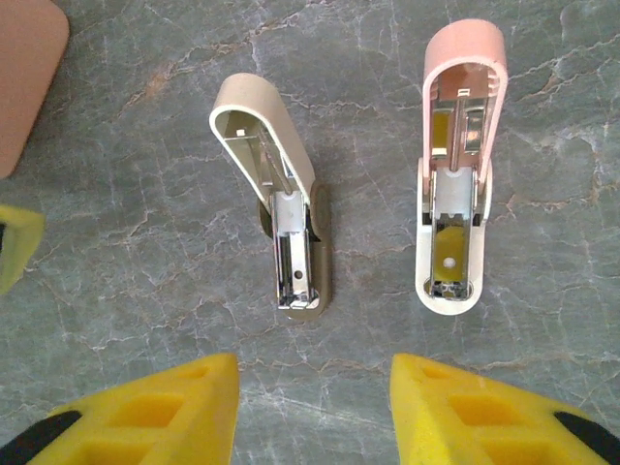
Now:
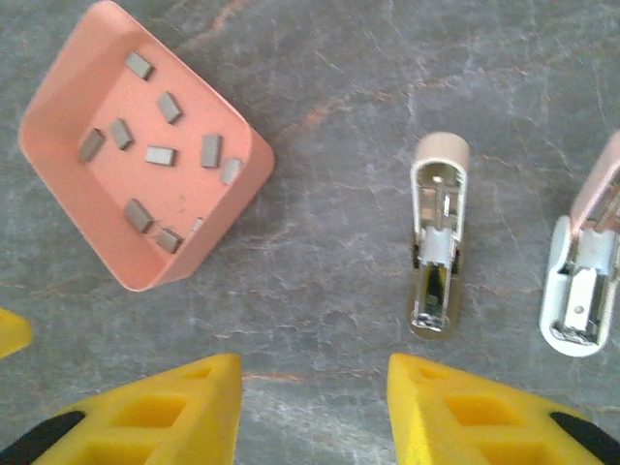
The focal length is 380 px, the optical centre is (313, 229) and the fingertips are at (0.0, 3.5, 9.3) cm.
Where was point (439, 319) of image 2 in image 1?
[307, 294]
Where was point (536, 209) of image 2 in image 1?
[398, 155]
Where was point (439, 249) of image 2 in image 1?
[293, 216]
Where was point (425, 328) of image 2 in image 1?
[297, 308]
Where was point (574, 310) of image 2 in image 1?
[444, 263]
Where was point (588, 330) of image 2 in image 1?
[463, 283]
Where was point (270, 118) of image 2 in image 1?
[111, 92]
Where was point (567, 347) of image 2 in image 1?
[444, 305]
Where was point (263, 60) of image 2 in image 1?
[93, 24]
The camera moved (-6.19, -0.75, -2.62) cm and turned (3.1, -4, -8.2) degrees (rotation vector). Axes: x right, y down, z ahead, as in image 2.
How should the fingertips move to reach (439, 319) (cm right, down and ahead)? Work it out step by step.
Match in image 1: (307, 294)
Lens distortion: small
Corrected for the turn = (307, 294) rotated by (-3.1, 4, 8.2) degrees = (323, 316)
Disparity in x = 323 − 439 = -116 px
Pixels from centre = 323 − 313 = 10 px
Depth = (focal length × move right − pixels from centre × move ahead) ÷ disparity = (380 × (-6.19) − 10 × (-2.62)) ÷ (-116) = (-2352.2 − (-26.2)) ÷ (-116) = -2326 ÷ (-116) = 20.1 cm
Right of the camera = (x − centre x) × depth ÷ focal length = (439 − 313) × 20.1 ÷ 380 = 6.7 cm
Down from the camera = (y − centre y) × depth ÷ focal length = (319 − 229) × 20.1 ÷ 380 = 4.8 cm
From the fingertips = (right, down, depth) − fingertips = (6.7, 4.8, 20.1) − (0.0, 3.5, 9.3) = (6.7, 1.3, 10.8) cm
Is that point where the fingertips would close? no
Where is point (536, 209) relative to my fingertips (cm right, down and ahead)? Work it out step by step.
Match in image 1: (398, 155)
Lens distortion: small
Corrected for the turn = (398, 155) rotated by (-3.1, 4, 8.2) degrees = (434, 190)
Disparity in x = 434 − 536 = -102 px
Pixels from centre = 434 − 313 = 121 px
Depth = (focal length × move right − pixels from centre × move ahead) ÷ disparity = (380 × (-6.19) − 121 × (-2.62)) ÷ (-102) = (-2352.2 − (-317.02)) ÷ (-102) = -2035.18 ÷ (-102) = 20.0 cm
Right of the camera = (x − centre x) × depth ÷ focal length = (536 − 313) × 20.0 ÷ 380 = 11.7 cm
Down from the camera = (y − centre y) × depth ÷ focal length = (209 − 229) × 20.0 ÷ 380 = -1.1 cm
From the fingertips = (right, down, depth) − fingertips = (11.7, -1.1, 20.0) − (0.0, 3.5, 9.3) = (11.7, -4.6, 10.7) cm
Is that point where the fingertips would close? no
